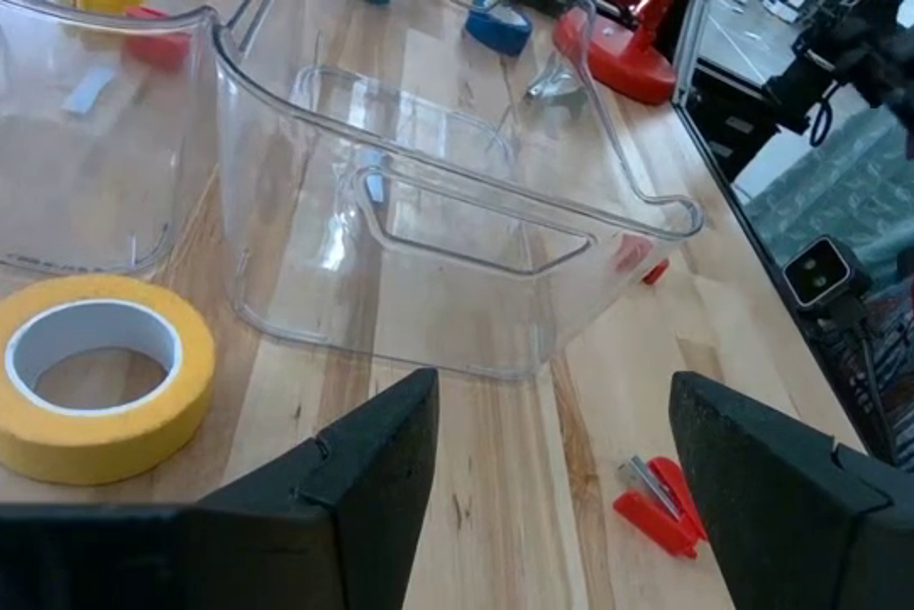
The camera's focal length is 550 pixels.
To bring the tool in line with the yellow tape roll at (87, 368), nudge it left.
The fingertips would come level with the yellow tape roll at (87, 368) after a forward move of 2.8 inches.
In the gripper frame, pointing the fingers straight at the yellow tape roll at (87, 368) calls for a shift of 6.1 inches to the left and 1.1 inches down.
